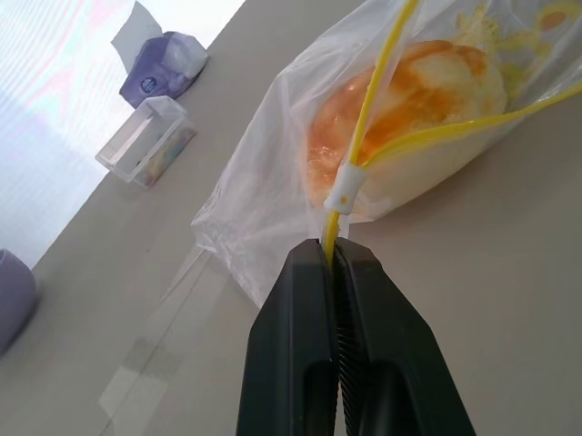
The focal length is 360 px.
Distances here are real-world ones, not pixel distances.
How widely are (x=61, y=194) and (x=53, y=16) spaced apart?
1.108 ft

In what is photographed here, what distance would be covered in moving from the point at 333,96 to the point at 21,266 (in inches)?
16.89

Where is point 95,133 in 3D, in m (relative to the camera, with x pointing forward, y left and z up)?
(0.755, 0.413, 0.181)

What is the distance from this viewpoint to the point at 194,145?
0.391 m

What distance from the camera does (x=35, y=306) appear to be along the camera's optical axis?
41.0 centimetres

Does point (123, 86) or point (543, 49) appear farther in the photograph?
point (123, 86)

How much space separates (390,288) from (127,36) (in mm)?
649

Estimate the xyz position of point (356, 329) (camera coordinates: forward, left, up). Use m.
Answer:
(0.064, -0.012, -0.020)

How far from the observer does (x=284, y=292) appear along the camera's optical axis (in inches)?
2.82

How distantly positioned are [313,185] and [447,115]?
0.061m

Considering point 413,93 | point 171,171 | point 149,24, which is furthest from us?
point 149,24

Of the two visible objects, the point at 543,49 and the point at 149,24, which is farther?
the point at 149,24

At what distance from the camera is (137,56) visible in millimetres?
561

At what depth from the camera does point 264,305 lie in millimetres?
72

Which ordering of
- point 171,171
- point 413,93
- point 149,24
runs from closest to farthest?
point 413,93, point 171,171, point 149,24

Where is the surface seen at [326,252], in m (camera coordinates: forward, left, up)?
(0.088, -0.008, -0.008)

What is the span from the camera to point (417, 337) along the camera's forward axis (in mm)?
63

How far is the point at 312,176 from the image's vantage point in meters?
0.164

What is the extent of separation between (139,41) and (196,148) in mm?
309

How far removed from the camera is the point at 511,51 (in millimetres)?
162

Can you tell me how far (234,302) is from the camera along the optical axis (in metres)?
0.187

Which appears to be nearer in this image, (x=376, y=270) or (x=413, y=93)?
(x=376, y=270)

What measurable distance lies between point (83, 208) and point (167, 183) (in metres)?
0.246
